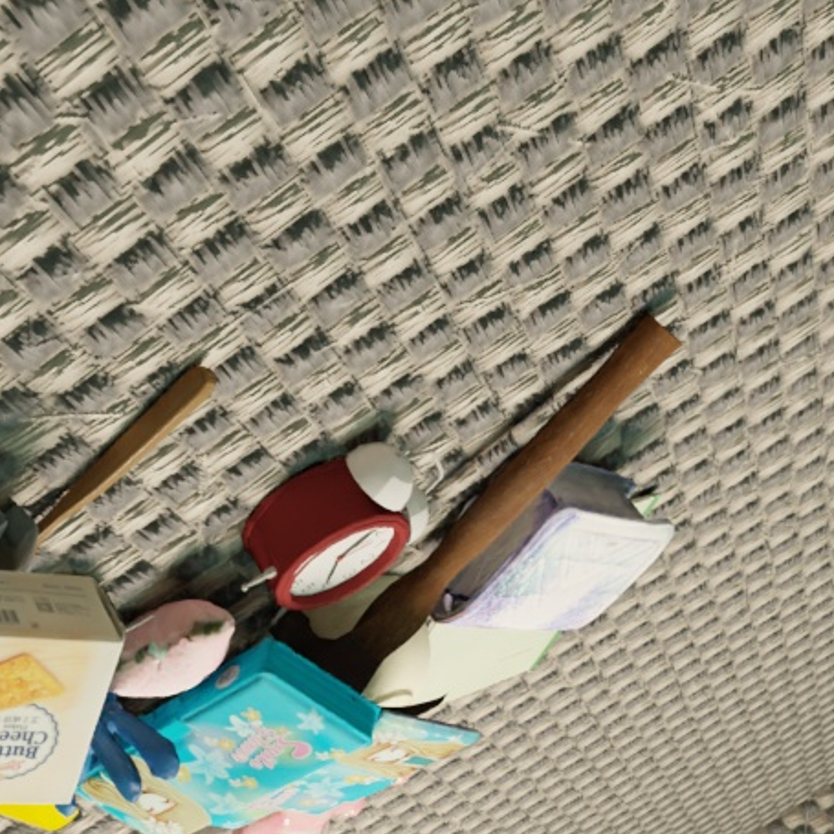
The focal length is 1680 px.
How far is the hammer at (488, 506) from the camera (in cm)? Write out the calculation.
Edges: (321, 667), (675, 337)
Actual size parallel to the image plane ≈ 30.8 cm
Size in pixels = √((675 − 321)² + (667 − 337)²) = 484 px
Distance from the camera = focal length × actual size / size in pixels = 1680 × 30.8 / 484 = 106.9 cm
